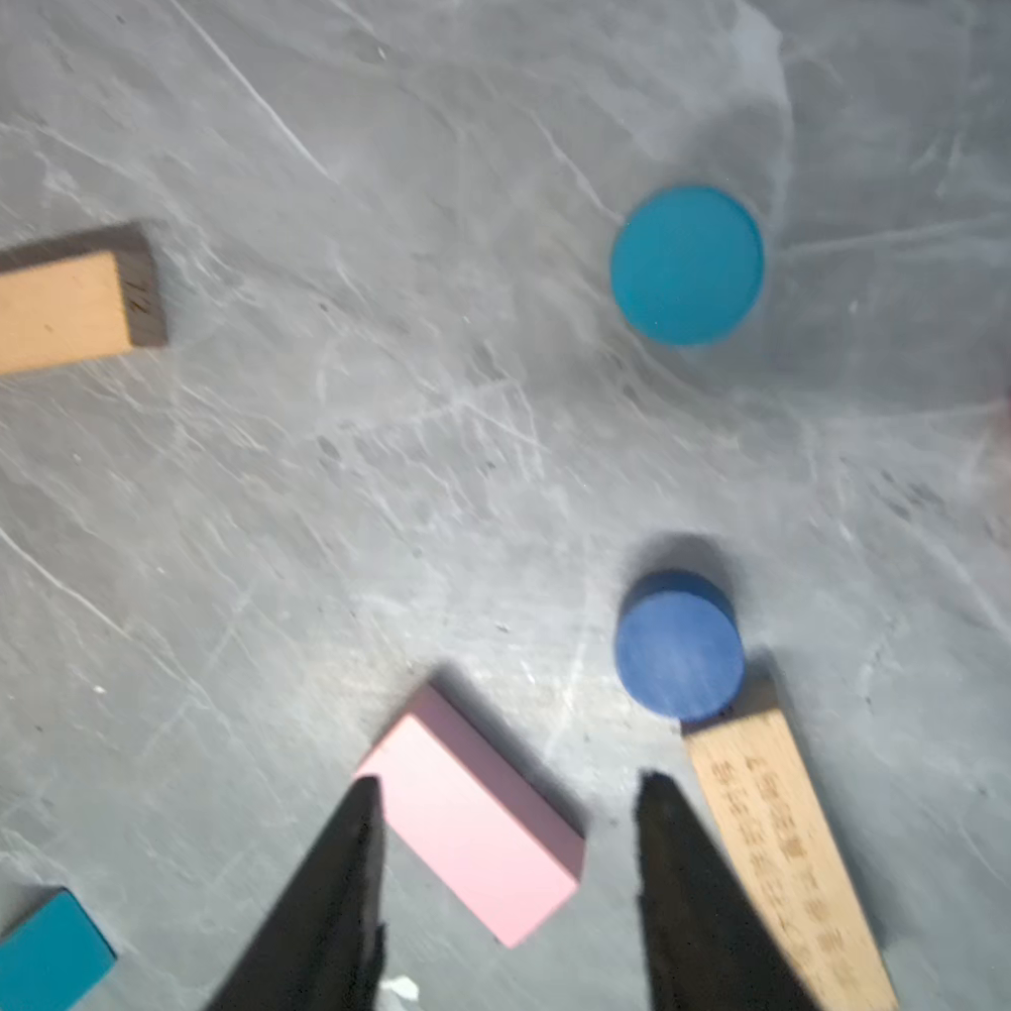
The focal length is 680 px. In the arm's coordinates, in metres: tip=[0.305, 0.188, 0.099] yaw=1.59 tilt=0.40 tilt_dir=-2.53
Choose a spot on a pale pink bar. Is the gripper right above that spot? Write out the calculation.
Pale pink bar: pixel (472, 816)
Going straight down, the gripper lands at: (584, 583)
Gap right in the image ≈ -0.026 m
Gap up in the image ≈ -0.057 m
Image right, in the arm's axes = (cos(yaw), sin(yaw)) = (cos(1.59), sin(1.59)) = (-0.019, 1.000)
Image up, in the arm's axes = (-sin(yaw), cos(yaw)) = (-1.000, -0.019)
Move = gap right · image right + gap up · image up = -0.026 · (-0.019, 1.000) + (-0.057) · (-1.000, -0.019) = (0.057, -0.025) m
Goal = tip + move = (0.305, 0.188) + (0.057, -0.025) = (0.362, 0.163) m
Distance to move = √(0.057² + (-0.025)²) = 0.062 m
Lined up (within 0.02 m)? 0.062 ≥ 0.02, so no
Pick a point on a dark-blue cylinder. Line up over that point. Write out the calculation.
Dark-blue cylinder: pixel (677, 645)
Going straight down, the gripper lands at: (584, 583)
Gap right in the image ≈ 0.024 m
Gap up in the image ≈ -0.006 m
Image right, in the arm's axes = (cos(yaw), sin(yaw)) = (cos(1.59), sin(1.59)) = (-0.019, 1.000)
Image up, in the arm's axes = (-sin(yaw), cos(yaw)) = (-1.000, -0.019)
Move = gap right · image right + gap up · image up = 0.024 · (-0.019, 1.000) + (-0.006) · (-1.000, -0.019) = (0.006, 0.024) m
Goal = tip + move = (0.305, 0.188) + (0.006, 0.024) = (0.311, 0.212) m
Distance to move = √(0.006² + 0.024²) = 0.025 m
Already lined up (within 0.02 m)? 0.025 ≥ 0.02, so no
